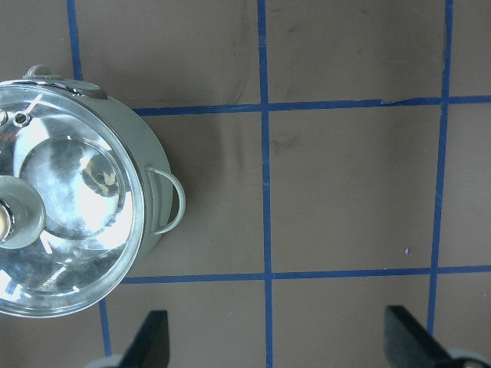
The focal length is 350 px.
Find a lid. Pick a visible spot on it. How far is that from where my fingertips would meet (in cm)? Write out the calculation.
Where the fingertips would meet: pixel (274, 314), depth ≈ 16.0 cm
Lid: pixel (68, 200), depth ≈ 40.2 cm
Forward = object depth − fingertip depth = 40.2 − 16.0 = 24.2 cm
Right of the fingertips ≈ -21.7 cm
Down from the fingertips ≈ -3.9 cm
Distance = √(forward² + right² + down²) = √(24.2² + (-21.7)² + (-3.9)²) = 32.7 cm
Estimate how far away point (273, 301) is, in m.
0.52
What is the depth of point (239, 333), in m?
0.53
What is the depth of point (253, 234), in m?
0.50
